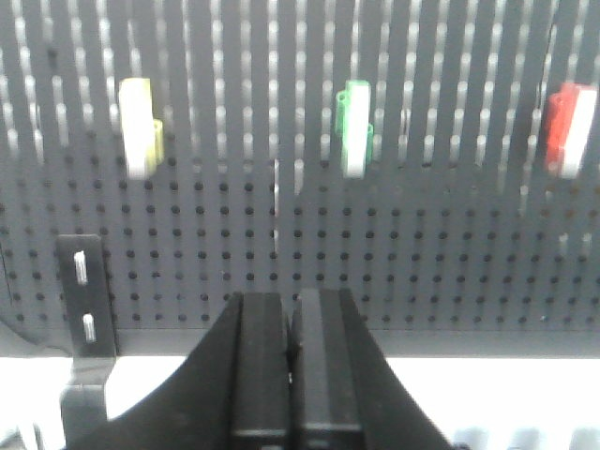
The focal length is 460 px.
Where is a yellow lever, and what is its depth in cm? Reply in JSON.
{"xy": [138, 132], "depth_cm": 26.8}
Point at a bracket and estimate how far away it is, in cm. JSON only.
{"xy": [85, 299], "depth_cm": 31.8}
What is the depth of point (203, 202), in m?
0.300
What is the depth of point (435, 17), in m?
0.269
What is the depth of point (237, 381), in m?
0.079
